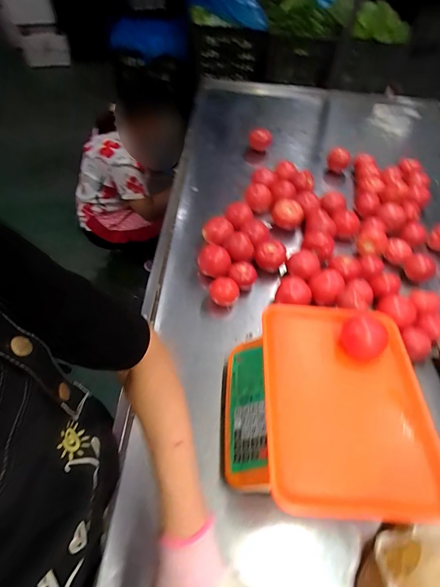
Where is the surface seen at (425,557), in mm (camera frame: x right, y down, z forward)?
(256, 328, 405)

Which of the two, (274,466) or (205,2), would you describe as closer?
(274,466)

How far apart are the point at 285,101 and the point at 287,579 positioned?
1682mm

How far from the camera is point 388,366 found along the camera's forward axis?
19.39 inches

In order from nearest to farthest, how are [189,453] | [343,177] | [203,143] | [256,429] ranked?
[189,453] < [256,429] < [343,177] < [203,143]

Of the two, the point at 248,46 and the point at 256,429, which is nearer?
the point at 256,429

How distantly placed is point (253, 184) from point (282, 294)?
0.381 m

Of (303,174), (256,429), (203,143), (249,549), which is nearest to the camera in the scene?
(256,429)

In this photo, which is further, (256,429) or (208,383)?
(208,383)

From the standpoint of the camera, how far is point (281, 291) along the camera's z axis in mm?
695

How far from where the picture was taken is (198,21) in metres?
1.675

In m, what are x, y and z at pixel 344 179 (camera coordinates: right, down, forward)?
(0.419, -0.382, 1.090)

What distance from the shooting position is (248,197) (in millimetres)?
918

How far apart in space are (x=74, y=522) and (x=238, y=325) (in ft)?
1.471

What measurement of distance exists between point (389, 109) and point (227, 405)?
5.109 ft

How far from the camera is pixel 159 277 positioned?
0.717 metres

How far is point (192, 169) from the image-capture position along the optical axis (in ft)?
3.402

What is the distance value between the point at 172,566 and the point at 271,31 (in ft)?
6.916

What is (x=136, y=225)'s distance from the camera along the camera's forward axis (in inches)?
61.28

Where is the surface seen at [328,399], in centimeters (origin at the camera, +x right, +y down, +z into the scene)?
(17.0, 16.5, 50.7)

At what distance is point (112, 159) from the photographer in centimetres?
133.1

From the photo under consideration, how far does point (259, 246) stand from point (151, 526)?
55.7 centimetres

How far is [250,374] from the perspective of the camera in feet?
1.805
